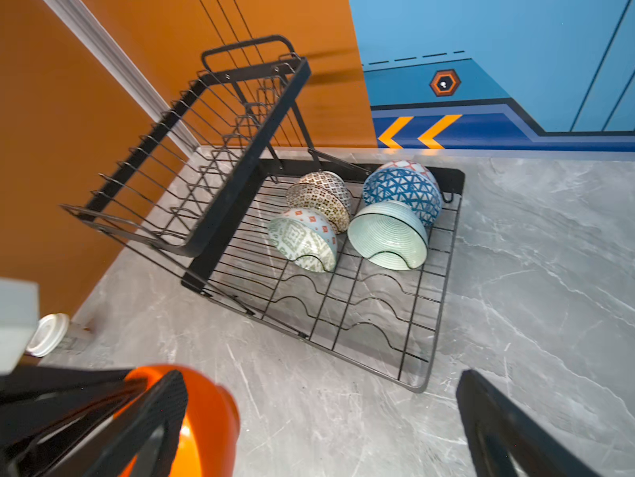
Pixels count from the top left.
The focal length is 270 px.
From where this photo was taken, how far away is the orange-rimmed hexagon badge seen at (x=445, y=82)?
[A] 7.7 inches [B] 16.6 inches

[B] 16.6 inches

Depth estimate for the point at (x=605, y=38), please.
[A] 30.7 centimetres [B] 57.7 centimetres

[A] 30.7 centimetres

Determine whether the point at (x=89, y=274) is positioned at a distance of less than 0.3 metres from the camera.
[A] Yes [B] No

[B] No

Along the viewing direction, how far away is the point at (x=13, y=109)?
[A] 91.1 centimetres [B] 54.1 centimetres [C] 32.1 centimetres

[B] 54.1 centimetres

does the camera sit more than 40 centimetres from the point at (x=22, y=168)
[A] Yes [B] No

[A] Yes

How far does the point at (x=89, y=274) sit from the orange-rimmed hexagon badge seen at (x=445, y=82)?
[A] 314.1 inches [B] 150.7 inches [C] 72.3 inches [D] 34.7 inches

[D] 34.7 inches

